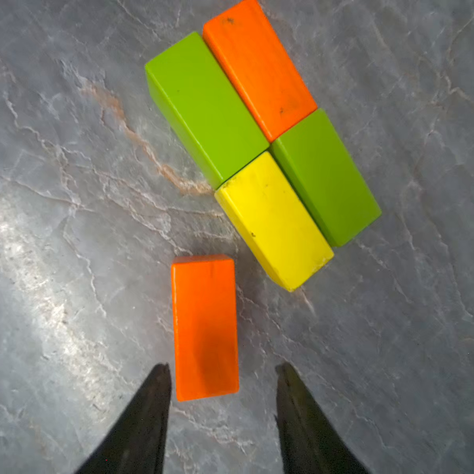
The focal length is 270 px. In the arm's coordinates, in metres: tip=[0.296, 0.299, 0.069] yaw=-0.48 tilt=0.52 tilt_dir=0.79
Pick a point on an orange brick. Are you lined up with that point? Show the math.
Orange brick: at (204, 328)
Where the gripper would land: (209, 349)
Gap right in the image ≈ -0.001 m
Gap up in the image ≈ 0.009 m
Image right, in the arm's axes = (cos(yaw), sin(yaw)) = (cos(-0.48), sin(-0.48)) = (0.887, -0.462)
Image up, in the arm's axes = (-sin(yaw), cos(yaw)) = (0.462, 0.887)
Move = gap right * image right + gap up * image up = -0.001 * (0.887, -0.462) + 0.009 * (0.462, 0.887) = (0.003, 0.008) m
Target = tip + move = (0.296, 0.299) + (0.003, 0.008) = (0.299, 0.307) m
Length of the move = sqrt(0.003^2 + 0.008^2) = 0.009 m
Lined up (within 0.02 m)? 0.009 < 0.02, so yes
